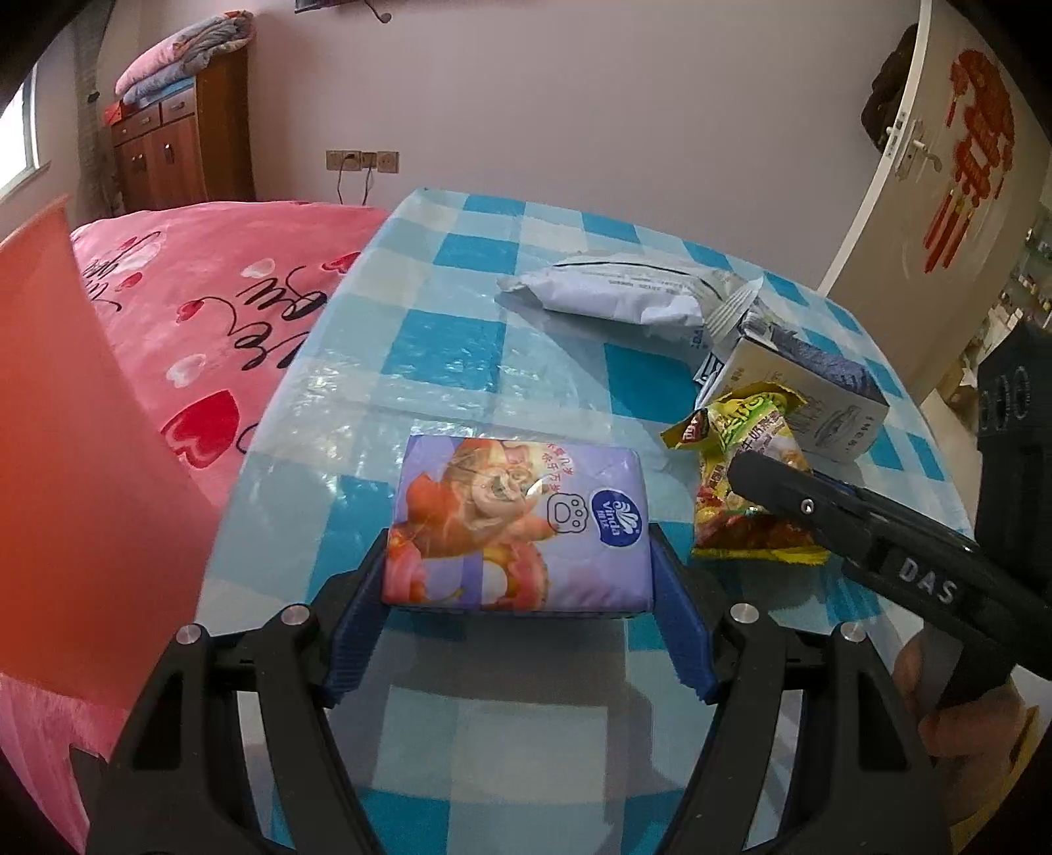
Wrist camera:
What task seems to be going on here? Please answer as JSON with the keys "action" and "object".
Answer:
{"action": "picking up or placing", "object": "purple tissue pack"}
What's the depth of the checked table seen at (461, 368) in this frame? Roughly is fine.
Answer:
0.19 m.
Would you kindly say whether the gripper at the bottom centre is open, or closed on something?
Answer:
Closed on an object
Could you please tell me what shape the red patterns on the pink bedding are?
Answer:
Heart-shaped
